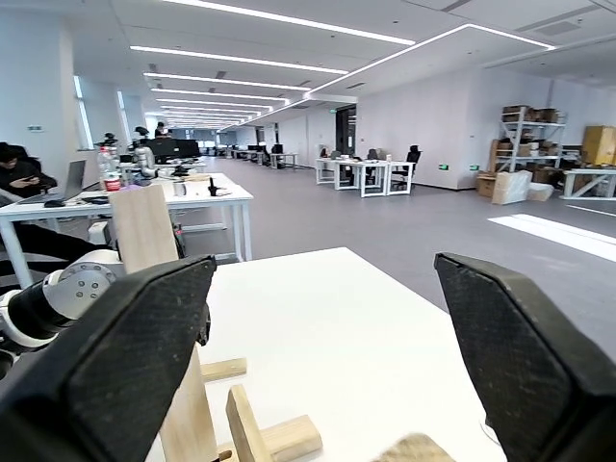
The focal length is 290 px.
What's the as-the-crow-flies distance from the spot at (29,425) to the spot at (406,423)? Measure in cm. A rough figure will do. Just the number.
42

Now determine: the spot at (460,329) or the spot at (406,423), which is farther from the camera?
spot at (406,423)

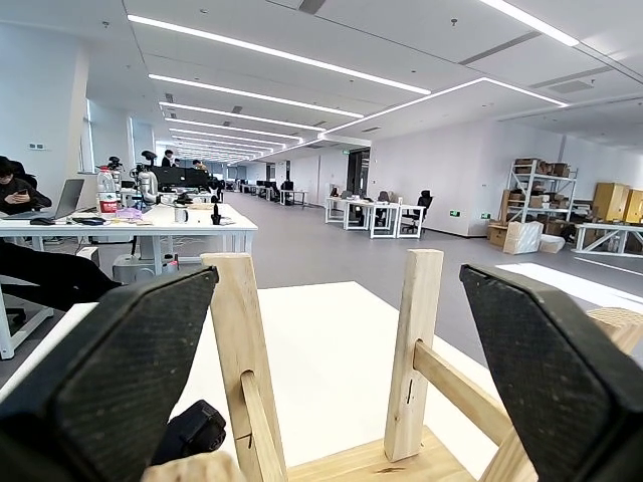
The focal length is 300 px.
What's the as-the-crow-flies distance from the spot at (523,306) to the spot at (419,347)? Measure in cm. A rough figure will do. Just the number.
23

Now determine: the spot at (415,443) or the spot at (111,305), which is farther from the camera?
spot at (415,443)

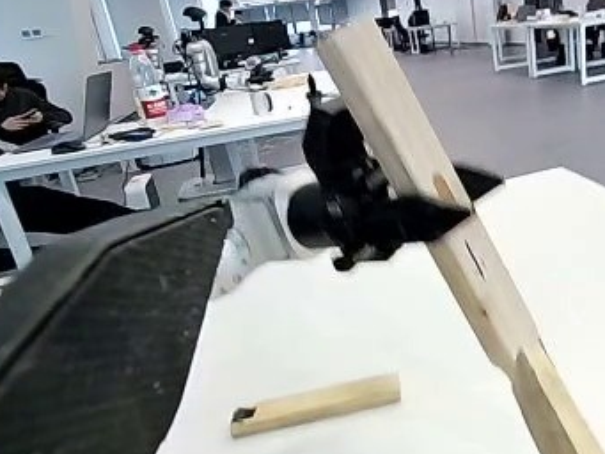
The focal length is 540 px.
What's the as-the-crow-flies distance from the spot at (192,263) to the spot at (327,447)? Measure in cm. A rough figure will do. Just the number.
39

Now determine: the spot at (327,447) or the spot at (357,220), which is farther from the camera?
spot at (327,447)

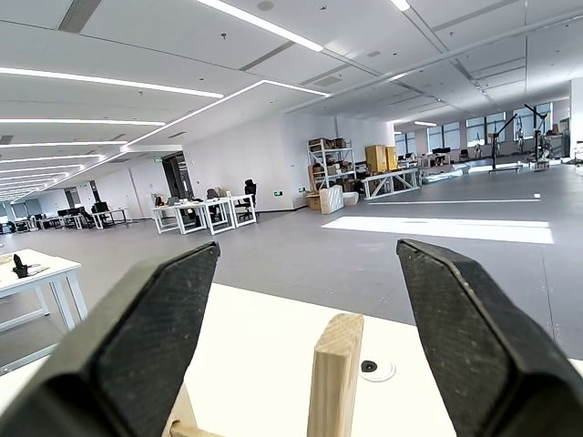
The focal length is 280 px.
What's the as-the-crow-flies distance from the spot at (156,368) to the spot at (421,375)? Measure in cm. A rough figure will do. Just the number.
44

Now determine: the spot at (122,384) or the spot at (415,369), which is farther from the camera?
spot at (415,369)

